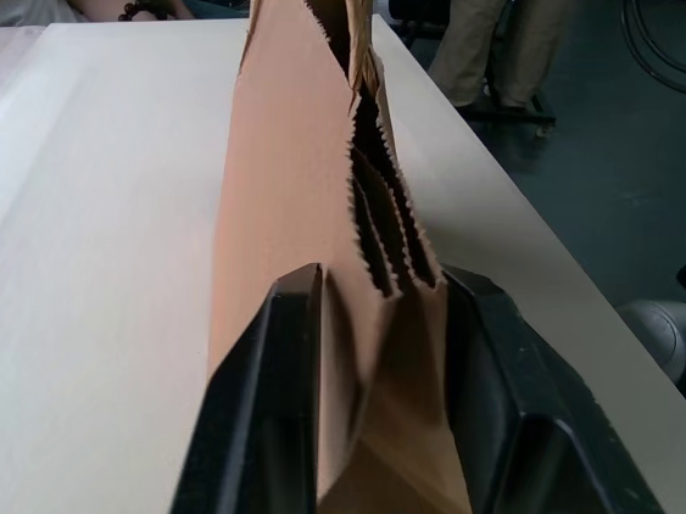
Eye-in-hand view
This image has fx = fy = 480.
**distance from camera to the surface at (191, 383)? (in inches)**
7.2

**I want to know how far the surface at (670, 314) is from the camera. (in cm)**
37.1

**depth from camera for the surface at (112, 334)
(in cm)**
19.7

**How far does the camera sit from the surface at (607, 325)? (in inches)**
8.5

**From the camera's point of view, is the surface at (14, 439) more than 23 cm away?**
Nope.

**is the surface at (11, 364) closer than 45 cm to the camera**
Yep.

